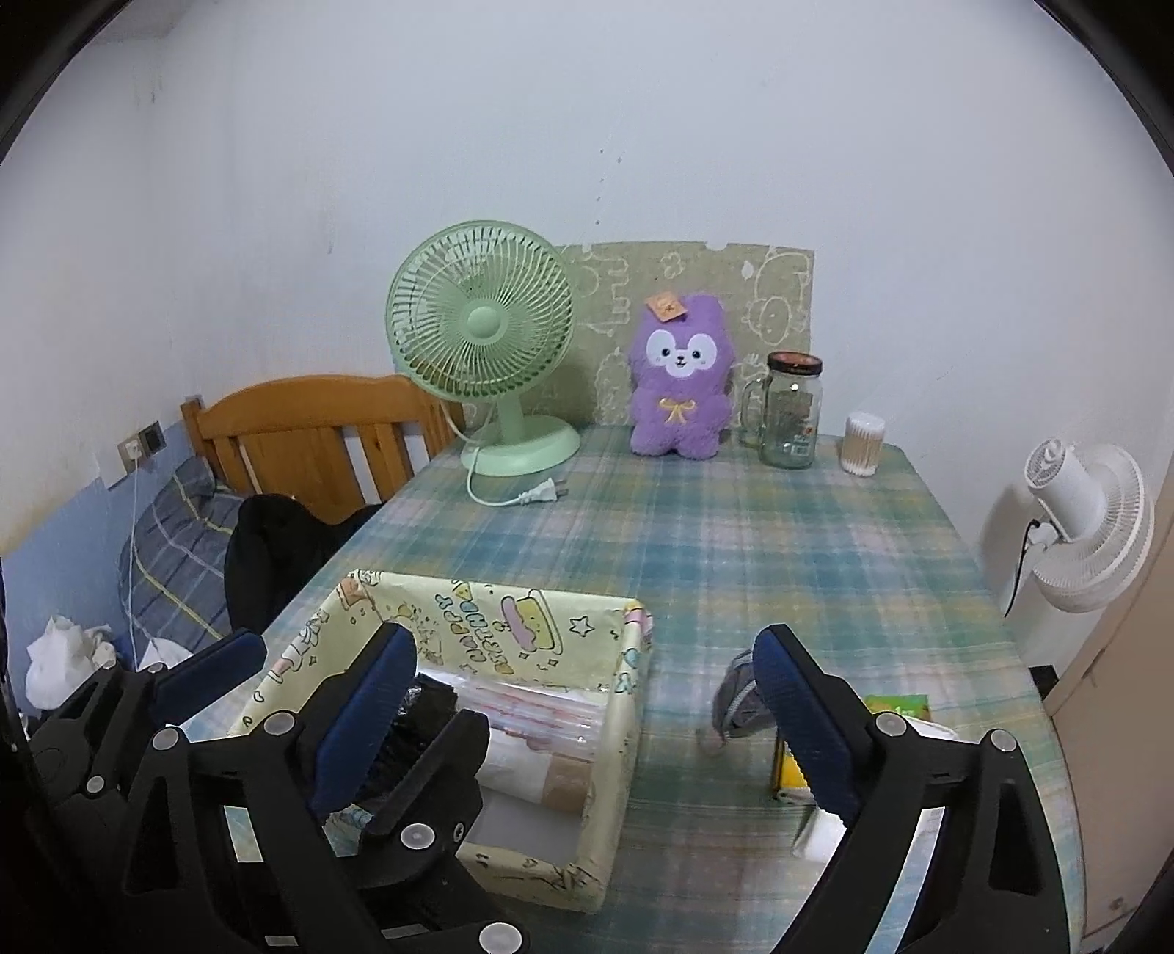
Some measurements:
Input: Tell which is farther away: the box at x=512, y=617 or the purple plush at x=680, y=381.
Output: The farther one is the purple plush.
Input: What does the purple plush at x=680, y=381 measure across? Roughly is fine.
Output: Roughly 14 centimeters.
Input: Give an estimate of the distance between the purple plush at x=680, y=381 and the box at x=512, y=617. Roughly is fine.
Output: Around 40 centimeters, point to point.
